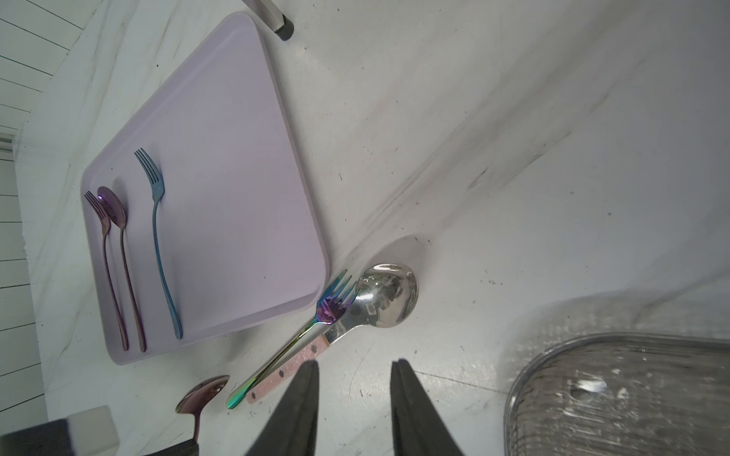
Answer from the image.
Q: When the silver spoon at (386, 298) is moved to the fork at (153, 173), does it go right or left in the photo?
a: left b: right
A: a: left
Q: To reach the silver spoon at (386, 298), which vertical direction in the picture must the fork at (153, 173) travel?
a: down b: up
A: a: down
